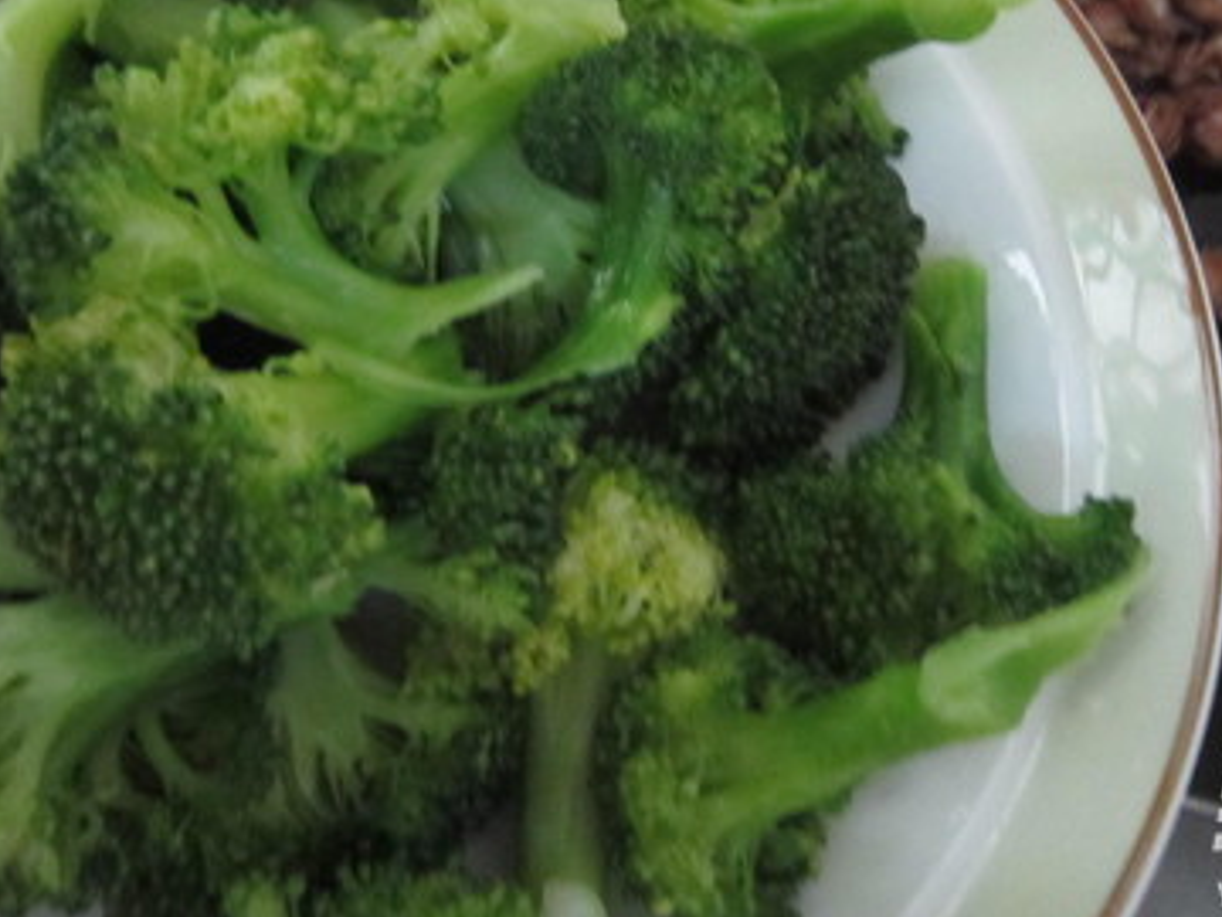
Question: Depth reading at the broccoli stem at (891, 714)? Measure in inches. Answer in JSON.
Answer: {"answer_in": 11.3}

Question: Give me the depth of the spot at (256, 198). Measure in inches. Answer in JSON.
Answer: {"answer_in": 11.6}

Question: At what distance from the camera does the green broccoli at (239, 195) appear? Measure in inches. Answer in JSON.
Answer: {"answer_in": 11.7}

Question: The broccoli floret at (799, 755): more than 21 inches from the lens or not? Answer in JSON.
Answer: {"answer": false}

Question: depth of the spot at (571, 151)
Measure in inches. Answer in JSON.
Answer: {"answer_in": 12.0}

Question: The spot at (446, 171) — depth? Measure in inches. Answer in JSON.
Answer: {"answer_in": 12.1}

